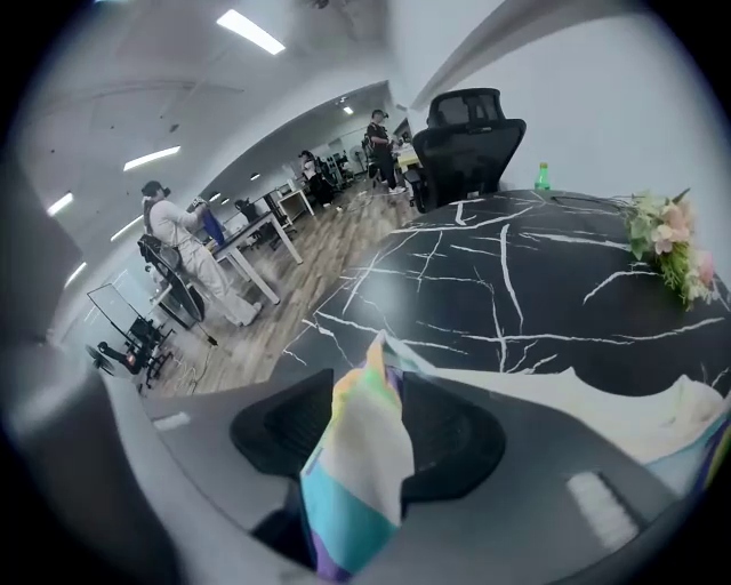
(1) Find the depth of the black office chair located at x=468, y=143.
A) 23 cm
B) 35 cm
C) 53 cm
D) 15 cm
Solution: C) 53 cm
(2) Distance of the point at x=433, y=256 from the lens?
A) 12 cm
B) 22 cm
Solution: B) 22 cm
(3) i need the depth for the point at x=266, y=302
A) 326 cm
B) 175 cm
C) 93 cm
Solution: B) 175 cm
(4) Can you tell how much farther the camera is from the point at x=327, y=186 than from the point at x=270, y=325?
A) 2677 cm
B) 1230 cm
C) 565 cm
D) 260 cm
Solution: D) 260 cm
(5) Can you tell how far the point at x=501, y=291 is from the camera?
A) 5 cm
B) 10 cm
C) 15 cm
D) 7 cm
Solution: C) 15 cm
